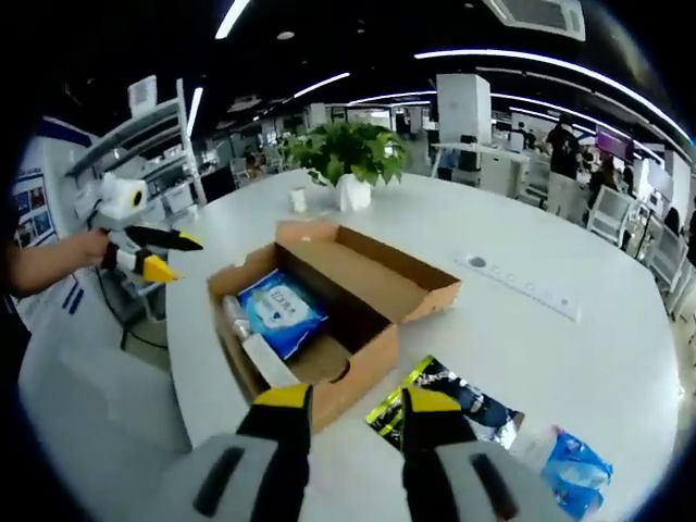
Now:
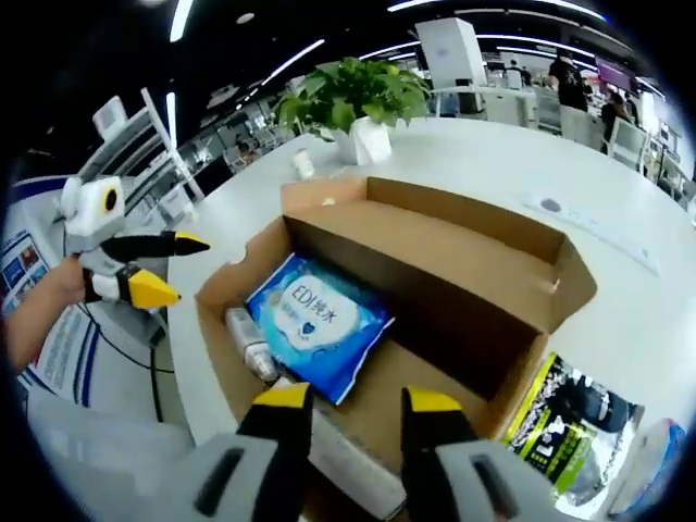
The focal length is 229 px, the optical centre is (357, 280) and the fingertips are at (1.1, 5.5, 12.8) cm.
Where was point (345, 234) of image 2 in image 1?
[311, 264]
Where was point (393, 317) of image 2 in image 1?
[327, 316]
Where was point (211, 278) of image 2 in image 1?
[218, 274]
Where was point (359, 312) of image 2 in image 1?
[309, 311]
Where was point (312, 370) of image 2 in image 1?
[273, 339]
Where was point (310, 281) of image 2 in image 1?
[284, 289]
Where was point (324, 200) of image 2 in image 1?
[303, 237]
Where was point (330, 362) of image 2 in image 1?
[285, 336]
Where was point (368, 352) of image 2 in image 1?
[308, 333]
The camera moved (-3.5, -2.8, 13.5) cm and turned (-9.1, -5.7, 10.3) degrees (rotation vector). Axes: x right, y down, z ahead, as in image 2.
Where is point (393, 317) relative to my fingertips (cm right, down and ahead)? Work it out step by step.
Same point in image 1: (327, 316)
Lens distortion: small
With the camera's turn undone = (327, 316) rotated by (9.1, 5.7, -10.3) degrees = (354, 282)
Shift in x = 354 - 393 = -39 px
Pixels from centre = 354 - 357 = -3 px
Depth = (focal length * move right - pixels from centre * move ahead) / shift = (229 * (-3.5) - (-3) * 13.5) / (-39) = (-801.5 - (-40.5)) / (-39) = -761 / (-39) = 19.5 cm
Right of the camera = (x - centre x) * depth / focal length = (393 - 357) * 19.5 / 229 = 3.1 cm
Down from the camera = (y - centre y) * depth / focal length = (317 - 280) * 19.5 / 229 = 3.2 cm
Offset = (right, down, depth) - fingertips = (3.1, 3.2, 19.5) - (1.1, 5.5, 12.8) = (2.0, -2.3, 6.7) cm
Would the fingertips close on that exact spot? no
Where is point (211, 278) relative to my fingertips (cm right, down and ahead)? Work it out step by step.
Same point in image 1: (218, 274)
Lens distortion: too large to triangulate
Depth by eye: about 23.0 cm
Right of the camera: about -17.2 cm
Down from the camera: about -0.1 cm
Offset = (right, down, depth) - fingertips = (-17.2, -0.1, 23.0) - (1.1, 5.5, 12.8) = (-18.3, -5.6, 10.2) cm
Would the fingertips close on that exact spot? no
